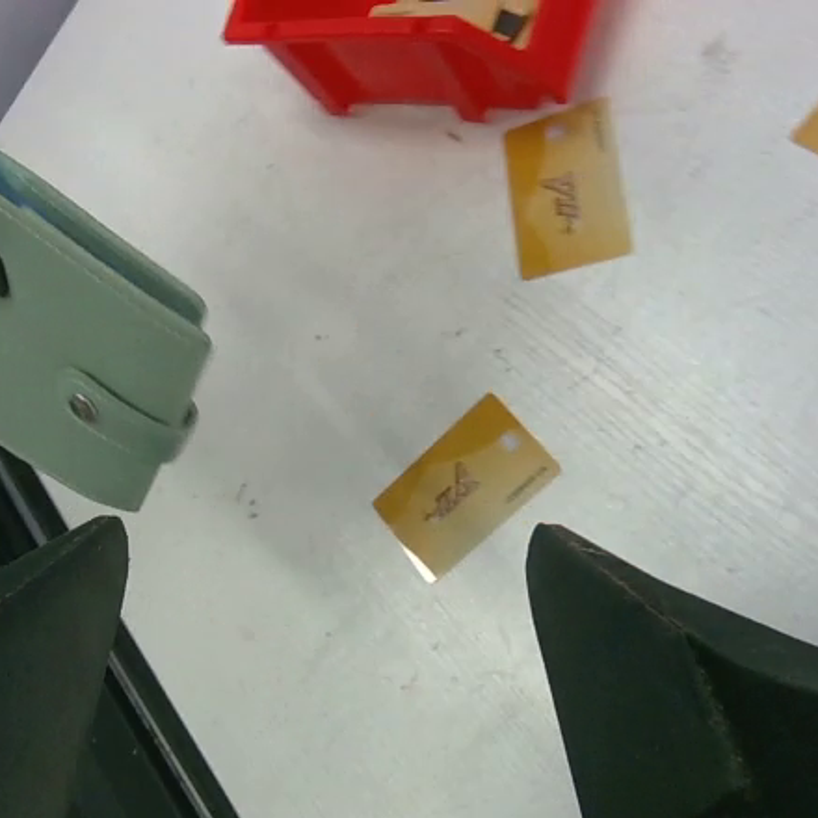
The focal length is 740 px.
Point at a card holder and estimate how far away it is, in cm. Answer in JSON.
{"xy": [77, 370], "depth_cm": 21.1}
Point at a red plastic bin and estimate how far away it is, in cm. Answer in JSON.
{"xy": [350, 56], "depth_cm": 38.4}
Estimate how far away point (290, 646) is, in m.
0.393
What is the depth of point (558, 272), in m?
0.354
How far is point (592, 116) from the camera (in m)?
0.359
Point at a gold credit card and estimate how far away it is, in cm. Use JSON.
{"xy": [486, 465], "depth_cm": 35.6}
